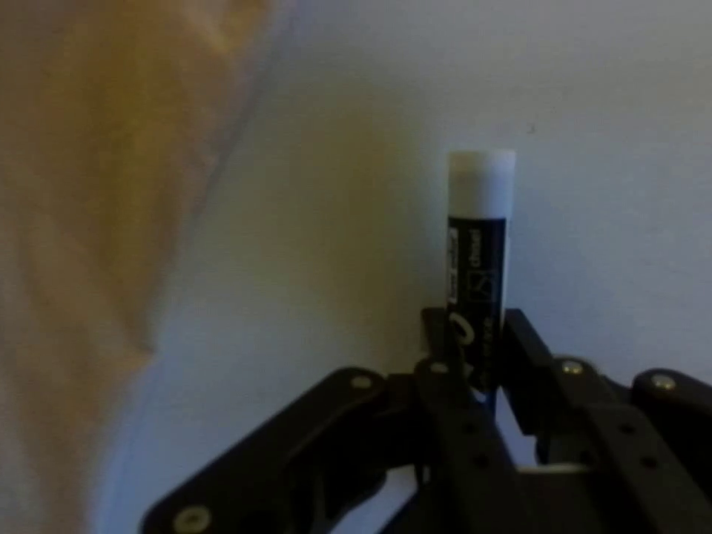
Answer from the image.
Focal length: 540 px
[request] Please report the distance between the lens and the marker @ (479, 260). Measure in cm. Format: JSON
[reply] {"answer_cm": 14.8}
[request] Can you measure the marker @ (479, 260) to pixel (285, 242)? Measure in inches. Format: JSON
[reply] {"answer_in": 2.6}
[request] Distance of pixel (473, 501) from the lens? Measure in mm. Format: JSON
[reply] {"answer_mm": 76}
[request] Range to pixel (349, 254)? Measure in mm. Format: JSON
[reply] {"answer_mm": 181}
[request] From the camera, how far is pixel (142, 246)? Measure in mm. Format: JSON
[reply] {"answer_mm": 184}
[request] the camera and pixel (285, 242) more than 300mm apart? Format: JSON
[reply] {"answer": false}
